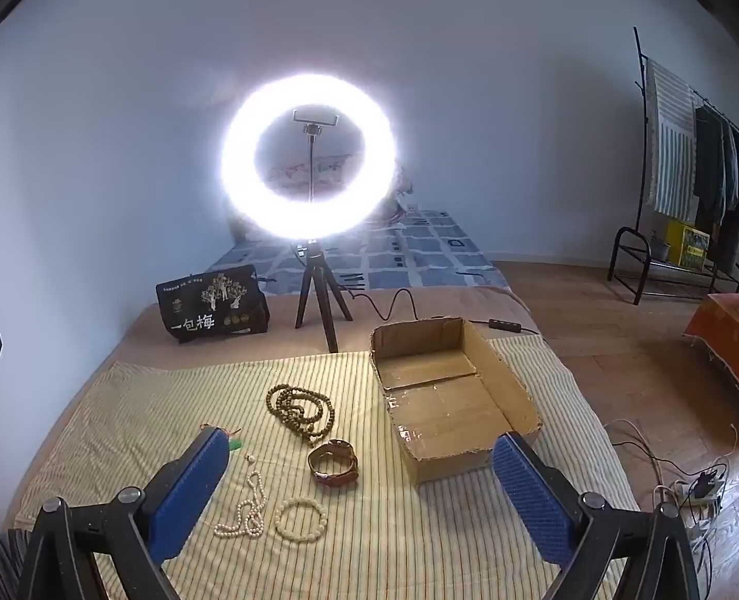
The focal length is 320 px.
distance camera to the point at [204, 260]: 108.5 cm.
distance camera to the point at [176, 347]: 60.1 cm.
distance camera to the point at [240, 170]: 44.2 cm.
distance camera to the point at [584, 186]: 159.9 cm.
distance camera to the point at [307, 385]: 48.6 cm.
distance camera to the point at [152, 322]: 68.9 cm.
